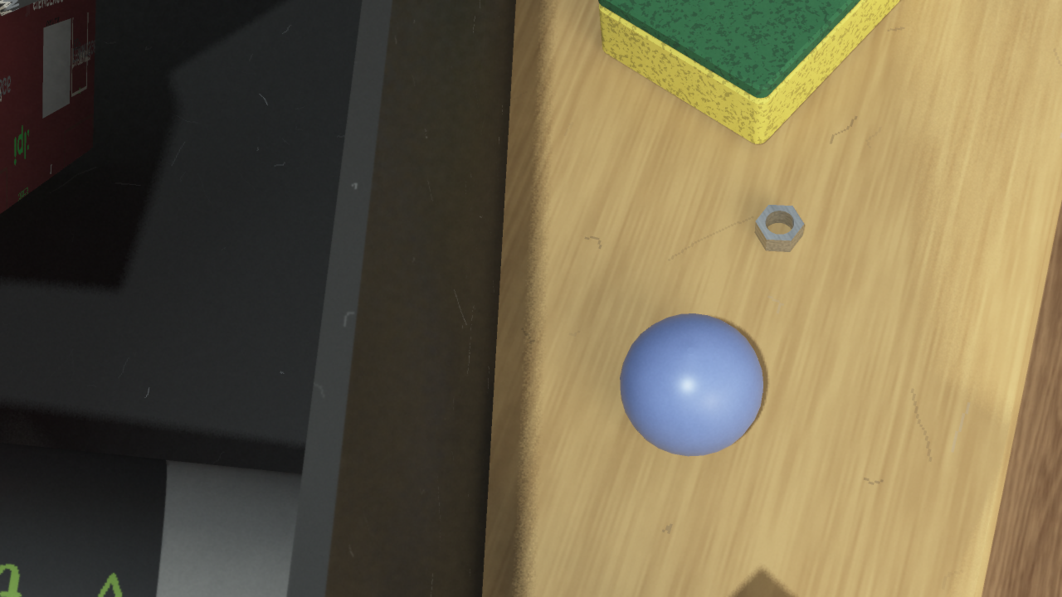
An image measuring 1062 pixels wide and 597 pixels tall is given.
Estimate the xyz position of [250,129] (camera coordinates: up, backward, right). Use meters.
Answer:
(0.057, -0.494, -0.094)

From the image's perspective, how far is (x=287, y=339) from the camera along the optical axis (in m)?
0.451

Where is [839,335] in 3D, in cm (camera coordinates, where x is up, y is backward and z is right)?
(-1.1, -43.7, 9.2)

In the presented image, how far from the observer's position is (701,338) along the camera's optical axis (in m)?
0.396

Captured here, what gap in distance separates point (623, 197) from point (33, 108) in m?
0.180

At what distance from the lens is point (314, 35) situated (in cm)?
51.3

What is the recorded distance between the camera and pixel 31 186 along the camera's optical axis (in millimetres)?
421

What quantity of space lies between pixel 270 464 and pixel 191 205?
0.100 m

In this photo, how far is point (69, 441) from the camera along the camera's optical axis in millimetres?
440

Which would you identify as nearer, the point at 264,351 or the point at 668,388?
the point at 668,388

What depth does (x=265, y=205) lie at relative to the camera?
478 millimetres

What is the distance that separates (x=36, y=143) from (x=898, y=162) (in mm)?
262

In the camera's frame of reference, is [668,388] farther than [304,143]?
No

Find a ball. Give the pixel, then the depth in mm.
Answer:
[691, 385], 391 mm

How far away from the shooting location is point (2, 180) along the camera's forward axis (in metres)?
0.391

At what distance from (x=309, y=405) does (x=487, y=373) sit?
2.21 inches

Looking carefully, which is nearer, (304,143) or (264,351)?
(264,351)

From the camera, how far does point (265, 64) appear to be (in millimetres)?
509
